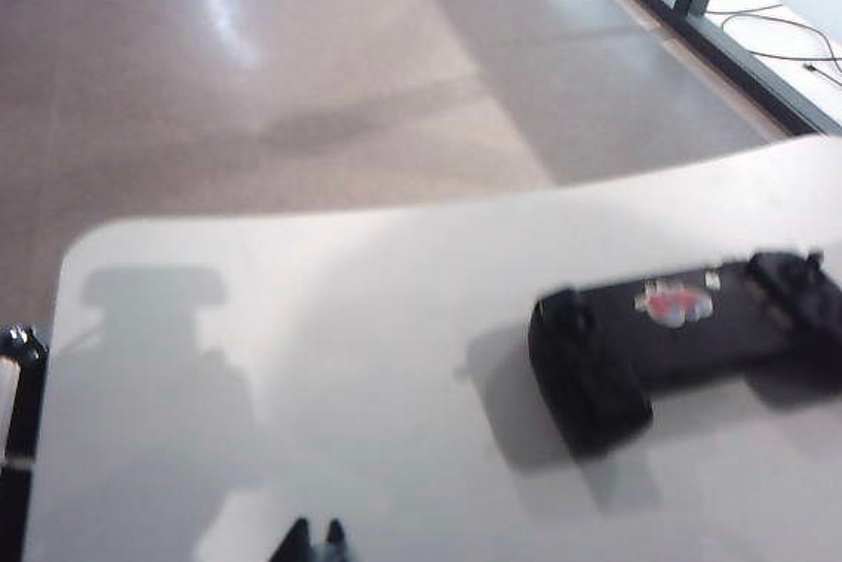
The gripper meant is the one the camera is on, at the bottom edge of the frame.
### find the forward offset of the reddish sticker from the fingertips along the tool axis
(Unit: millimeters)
Approximately 326 millimetres

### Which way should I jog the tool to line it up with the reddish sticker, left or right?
Right

